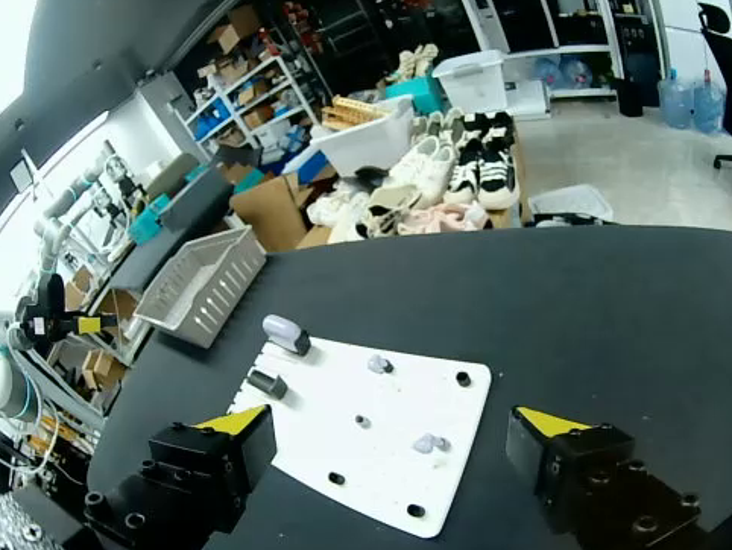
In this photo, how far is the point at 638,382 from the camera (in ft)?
0.599

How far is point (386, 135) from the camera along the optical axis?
1135mm

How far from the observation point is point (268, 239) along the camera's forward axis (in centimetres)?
178.5

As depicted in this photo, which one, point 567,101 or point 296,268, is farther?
point 567,101

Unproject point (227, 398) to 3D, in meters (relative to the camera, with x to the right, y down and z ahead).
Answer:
(-0.199, 0.170, 0.397)

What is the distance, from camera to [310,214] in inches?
46.44

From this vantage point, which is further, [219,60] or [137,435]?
[219,60]

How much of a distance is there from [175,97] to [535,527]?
585.6cm

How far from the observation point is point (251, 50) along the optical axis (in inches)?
112.70

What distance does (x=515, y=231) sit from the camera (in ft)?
1.217

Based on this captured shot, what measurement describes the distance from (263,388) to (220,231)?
1.408 meters

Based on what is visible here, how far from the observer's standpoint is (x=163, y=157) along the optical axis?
3.944m

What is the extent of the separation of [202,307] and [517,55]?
2.928 metres

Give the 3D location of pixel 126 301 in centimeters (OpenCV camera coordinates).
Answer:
(-242.8, 22.3, 257.5)

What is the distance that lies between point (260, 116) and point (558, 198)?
11.626ft

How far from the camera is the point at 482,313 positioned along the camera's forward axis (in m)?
0.312

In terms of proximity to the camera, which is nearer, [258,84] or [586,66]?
[586,66]

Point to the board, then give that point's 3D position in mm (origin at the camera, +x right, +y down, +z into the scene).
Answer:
(378, 430), at (10, 141, 266)
